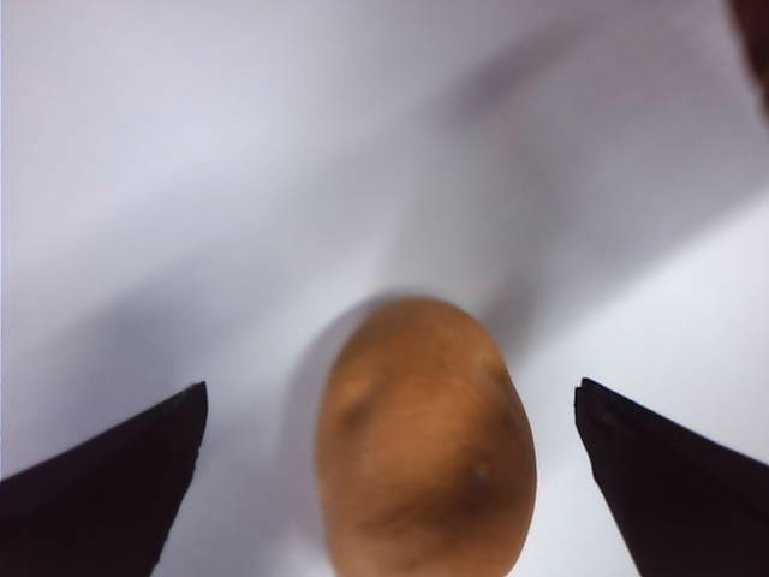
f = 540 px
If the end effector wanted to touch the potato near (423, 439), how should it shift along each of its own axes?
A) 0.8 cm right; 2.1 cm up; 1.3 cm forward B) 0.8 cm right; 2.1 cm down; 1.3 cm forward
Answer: B
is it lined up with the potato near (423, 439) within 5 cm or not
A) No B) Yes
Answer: B
